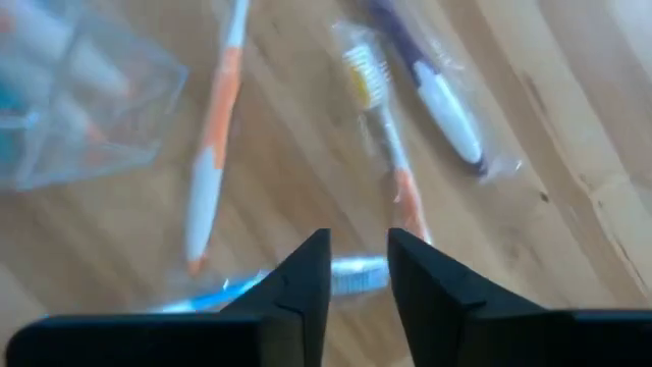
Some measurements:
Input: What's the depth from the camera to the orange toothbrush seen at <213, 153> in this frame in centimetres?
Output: 17.1
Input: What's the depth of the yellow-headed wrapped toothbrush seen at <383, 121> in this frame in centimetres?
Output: 17.4
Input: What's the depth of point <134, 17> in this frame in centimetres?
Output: 15.9
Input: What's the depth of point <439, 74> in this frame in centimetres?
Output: 17.0
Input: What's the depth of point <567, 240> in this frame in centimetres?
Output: 19.1
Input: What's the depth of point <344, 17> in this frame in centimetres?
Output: 16.5
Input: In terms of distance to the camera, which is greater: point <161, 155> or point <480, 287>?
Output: point <161, 155>
